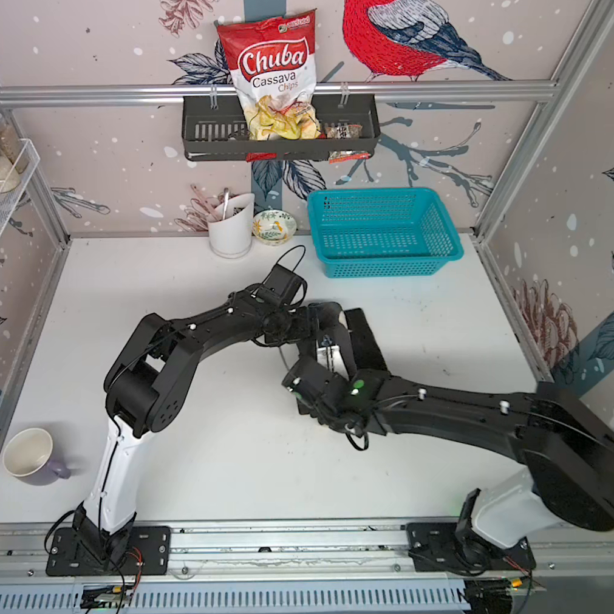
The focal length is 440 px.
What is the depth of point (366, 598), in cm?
70.9
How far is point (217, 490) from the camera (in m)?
0.831
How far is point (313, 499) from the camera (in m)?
0.809
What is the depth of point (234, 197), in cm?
115.0
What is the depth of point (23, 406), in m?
0.928
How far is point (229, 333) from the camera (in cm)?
65.9
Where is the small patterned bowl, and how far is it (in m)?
(272, 226), 1.236 m
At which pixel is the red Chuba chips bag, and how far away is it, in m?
(271, 57), 0.807 m
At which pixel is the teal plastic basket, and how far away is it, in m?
(356, 232), 1.237 m
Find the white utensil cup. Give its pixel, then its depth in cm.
(231, 237), 113.0 cm
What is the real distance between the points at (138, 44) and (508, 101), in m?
0.821
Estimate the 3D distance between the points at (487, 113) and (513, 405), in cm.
79.9
